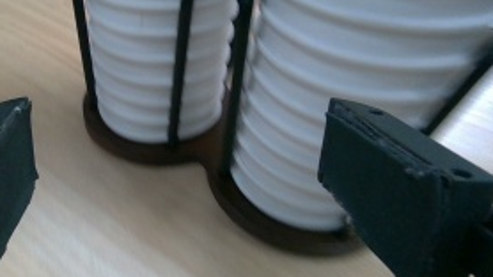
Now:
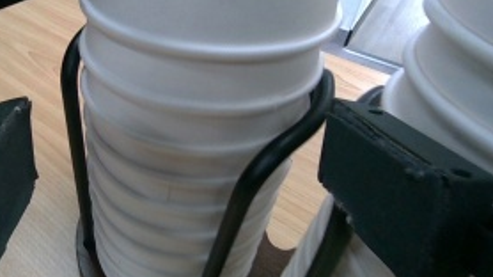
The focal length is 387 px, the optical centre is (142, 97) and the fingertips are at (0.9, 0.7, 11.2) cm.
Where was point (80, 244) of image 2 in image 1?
[87, 109]
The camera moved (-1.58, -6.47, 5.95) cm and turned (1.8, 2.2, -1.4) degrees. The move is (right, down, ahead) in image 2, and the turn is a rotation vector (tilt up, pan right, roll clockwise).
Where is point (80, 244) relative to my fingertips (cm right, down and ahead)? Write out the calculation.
Match in image 1: (87, 109)
Lens distortion: small
With the camera's turn undone = (87, 109) rotated by (-1.8, -2.2, 1.4) degrees = (71, 120)
Parallax in y = 120 − 244 = -124 px
Pixels from centre = 120 − 97 = 23 px
Depth = (focal length × move down − pixels from centre × move ahead) ÷ parallax = (387 × (-6.47) − 23 × 5.95) ÷ (-124) = (-2503.89 − 136.85) ÷ (-124) = -2640.74 ÷ (-124) = 21.3 cm
Right of the camera = (x − centre x) × depth ÷ focal length = (80 − 142) × 21.3 ÷ 387 = -3.4 cm
Down from the camera = (y − centre y) × depth ÷ focal length = (244 − 97) × 21.3 ÷ 387 = 8.1 cm
From the fingertips = (right, down, depth) − fingertips = (-3.4, 8.1, 21.3) − (0.9, 0.7, 11.2) = (-4.3, 7.4, 10.1) cm
Would the fingertips close on that exact spot? no
